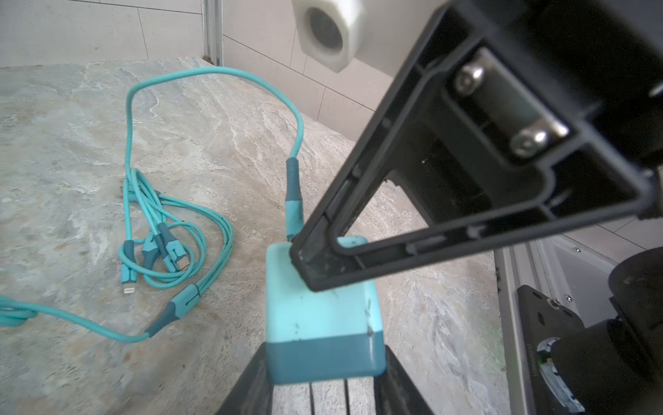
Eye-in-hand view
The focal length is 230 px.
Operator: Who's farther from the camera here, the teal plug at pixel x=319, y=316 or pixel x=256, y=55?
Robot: Pixel x=256, y=55 is farther.
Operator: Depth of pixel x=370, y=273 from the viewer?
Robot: Close to 6.6 cm.
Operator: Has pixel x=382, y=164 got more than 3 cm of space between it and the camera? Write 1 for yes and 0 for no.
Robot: 1
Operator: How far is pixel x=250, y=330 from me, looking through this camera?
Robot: That's 18.3 cm.
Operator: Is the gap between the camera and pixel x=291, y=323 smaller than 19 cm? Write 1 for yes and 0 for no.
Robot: 1
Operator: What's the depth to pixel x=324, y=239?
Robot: Estimated at 7.2 cm.
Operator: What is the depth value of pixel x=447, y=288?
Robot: That's 26.9 cm.
